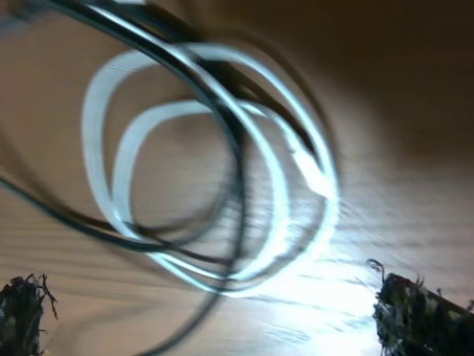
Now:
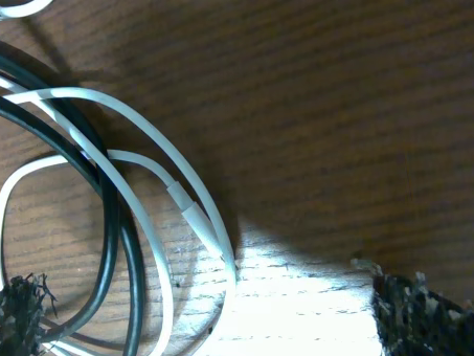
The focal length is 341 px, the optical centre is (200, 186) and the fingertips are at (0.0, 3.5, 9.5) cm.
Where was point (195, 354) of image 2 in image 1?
[283, 270]
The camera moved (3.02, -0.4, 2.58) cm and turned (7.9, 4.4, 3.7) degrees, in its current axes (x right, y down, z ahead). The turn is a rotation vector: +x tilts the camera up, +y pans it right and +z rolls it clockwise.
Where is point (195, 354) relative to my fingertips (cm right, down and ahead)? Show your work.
Match in image 1: (283, 270)
Lens distortion: small
Corrected for the turn = (283, 270) rotated by (-7.9, -4.4, -3.7) degrees = (266, 315)
Parallax in x = 266 - 195 = 71 px
Pixels from centre = 266 - 200 = 66 px
Depth = (focal length · move right - pixels from centre · move ahead) / parallax = (341 · 3.02 - 66 · 2.58) / 71 = (1029.82 - 170.28) / 71 = 859.54 / 71 = 12.1 cm
Right of the camera = (x - centre x) · depth / focal length = (195 - 200) · 12.1 / 341 = -0.2 cm
Down from the camera = (y - centre y) · depth / focal length = (354 - 186) · 12.1 / 341 = 6.0 cm
Offset = (right, down, depth) - fingertips = (-0.2, 6.0, 12.1) - (0.0, 3.5, 9.5) = (-0.2, 2.5, 2.6) cm
Is that point where the fingertips would close? no
